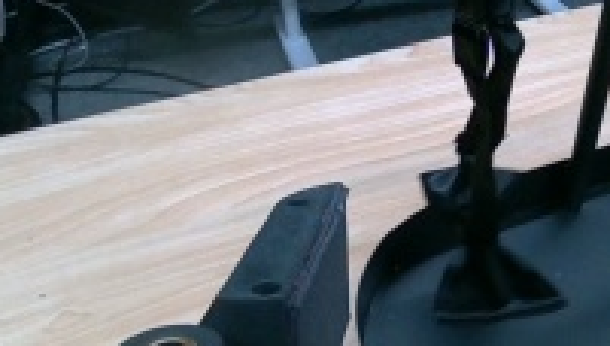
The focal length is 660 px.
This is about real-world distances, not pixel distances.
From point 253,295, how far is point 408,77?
1.402 feet

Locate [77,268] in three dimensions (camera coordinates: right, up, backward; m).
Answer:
(-0.119, -0.052, -0.376)

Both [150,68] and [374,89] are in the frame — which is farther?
[150,68]

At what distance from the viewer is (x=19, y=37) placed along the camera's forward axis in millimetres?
1782

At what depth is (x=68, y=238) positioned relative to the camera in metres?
0.395

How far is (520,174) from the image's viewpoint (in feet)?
1.128

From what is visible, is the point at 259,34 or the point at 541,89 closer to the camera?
the point at 541,89

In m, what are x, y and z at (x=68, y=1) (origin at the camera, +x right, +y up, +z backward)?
(-0.597, 0.440, -1.854)

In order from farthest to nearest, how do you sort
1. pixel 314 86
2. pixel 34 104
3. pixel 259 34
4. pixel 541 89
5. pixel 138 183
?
pixel 259 34 > pixel 34 104 > pixel 314 86 > pixel 541 89 > pixel 138 183

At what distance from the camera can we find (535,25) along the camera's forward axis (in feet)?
1.715

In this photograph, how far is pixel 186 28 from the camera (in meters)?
1.663

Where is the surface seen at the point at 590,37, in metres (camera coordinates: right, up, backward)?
(0.227, 0.109, -0.501)

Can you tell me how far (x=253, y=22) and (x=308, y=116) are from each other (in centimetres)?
152.5

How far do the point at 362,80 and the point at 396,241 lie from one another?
0.190 m

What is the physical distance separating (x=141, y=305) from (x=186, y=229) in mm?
55

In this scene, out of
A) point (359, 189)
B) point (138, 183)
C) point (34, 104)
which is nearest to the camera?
point (359, 189)

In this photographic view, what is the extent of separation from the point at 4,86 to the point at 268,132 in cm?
134.4

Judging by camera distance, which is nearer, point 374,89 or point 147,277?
point 147,277

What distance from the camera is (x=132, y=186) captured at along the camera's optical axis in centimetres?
42.4

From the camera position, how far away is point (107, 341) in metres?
0.336

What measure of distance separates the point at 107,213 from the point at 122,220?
12 mm

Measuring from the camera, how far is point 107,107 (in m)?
1.670

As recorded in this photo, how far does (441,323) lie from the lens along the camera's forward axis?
313 mm
